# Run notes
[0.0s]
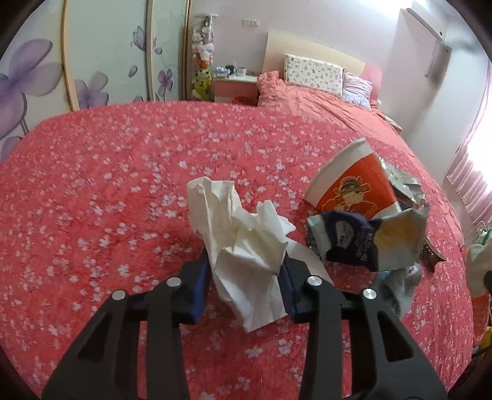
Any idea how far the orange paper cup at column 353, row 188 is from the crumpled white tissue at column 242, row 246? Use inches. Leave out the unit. 5
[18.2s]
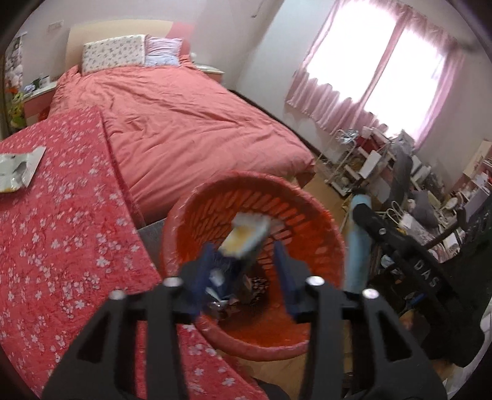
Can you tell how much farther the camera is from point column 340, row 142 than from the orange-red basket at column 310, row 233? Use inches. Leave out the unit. 52
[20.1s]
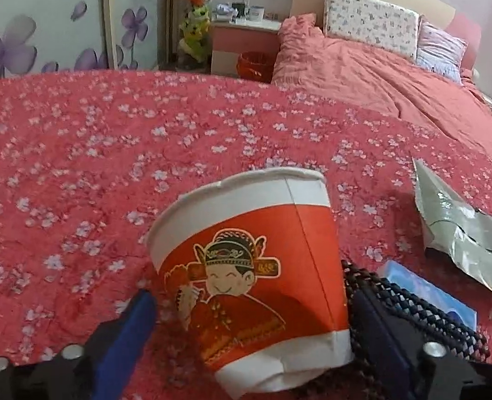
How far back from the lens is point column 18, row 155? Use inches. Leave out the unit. 7
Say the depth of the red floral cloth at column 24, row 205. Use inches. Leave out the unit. 6
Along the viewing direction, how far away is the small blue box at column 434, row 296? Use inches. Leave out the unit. 5
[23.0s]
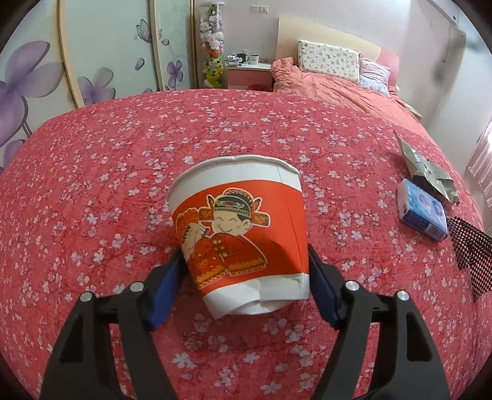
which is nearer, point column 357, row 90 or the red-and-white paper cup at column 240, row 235 red-and-white paper cup at column 240, row 235
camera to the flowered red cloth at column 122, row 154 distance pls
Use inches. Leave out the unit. 7
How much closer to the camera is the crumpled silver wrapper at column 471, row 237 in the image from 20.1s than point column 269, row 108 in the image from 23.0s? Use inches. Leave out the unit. 4
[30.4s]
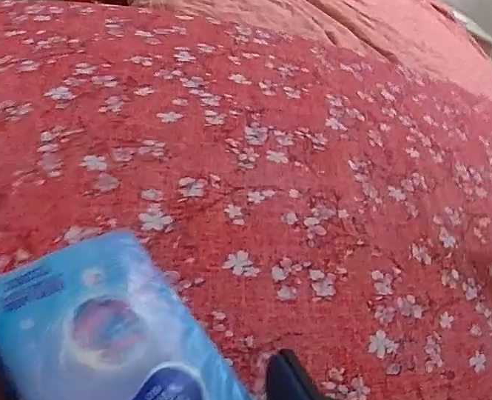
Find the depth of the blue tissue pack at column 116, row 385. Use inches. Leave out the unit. 4
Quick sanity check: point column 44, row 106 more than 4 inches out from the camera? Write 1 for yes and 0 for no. 1
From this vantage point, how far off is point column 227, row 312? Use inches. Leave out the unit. 6
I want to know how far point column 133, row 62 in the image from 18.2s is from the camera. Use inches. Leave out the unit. 46
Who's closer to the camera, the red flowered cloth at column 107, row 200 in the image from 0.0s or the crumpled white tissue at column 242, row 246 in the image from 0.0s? crumpled white tissue
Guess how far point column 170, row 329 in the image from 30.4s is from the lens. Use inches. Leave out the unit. 4
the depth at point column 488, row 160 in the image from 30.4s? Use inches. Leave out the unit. 12
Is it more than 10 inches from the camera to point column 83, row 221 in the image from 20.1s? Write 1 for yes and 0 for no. 0
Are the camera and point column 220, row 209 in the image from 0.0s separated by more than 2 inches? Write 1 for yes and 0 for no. 1
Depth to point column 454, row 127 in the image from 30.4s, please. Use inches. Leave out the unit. 12
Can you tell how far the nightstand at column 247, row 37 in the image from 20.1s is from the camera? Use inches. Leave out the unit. 60
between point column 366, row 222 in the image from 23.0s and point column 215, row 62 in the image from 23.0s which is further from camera point column 215, row 62 in the image from 23.0s
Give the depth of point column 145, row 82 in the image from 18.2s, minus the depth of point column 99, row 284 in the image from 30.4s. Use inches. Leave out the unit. 37
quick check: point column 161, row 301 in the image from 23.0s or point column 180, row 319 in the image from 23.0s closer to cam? point column 161, row 301 in the image from 23.0s
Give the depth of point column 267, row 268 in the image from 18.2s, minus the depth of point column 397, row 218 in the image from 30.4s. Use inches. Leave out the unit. 8
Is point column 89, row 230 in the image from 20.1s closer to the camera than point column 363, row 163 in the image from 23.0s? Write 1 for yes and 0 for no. 1
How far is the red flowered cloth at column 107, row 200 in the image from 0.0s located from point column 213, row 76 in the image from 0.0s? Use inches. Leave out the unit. 71
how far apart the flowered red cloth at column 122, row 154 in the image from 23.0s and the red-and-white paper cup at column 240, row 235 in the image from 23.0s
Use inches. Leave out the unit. 7
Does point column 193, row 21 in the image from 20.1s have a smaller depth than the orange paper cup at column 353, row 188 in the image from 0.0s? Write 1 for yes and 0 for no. 0
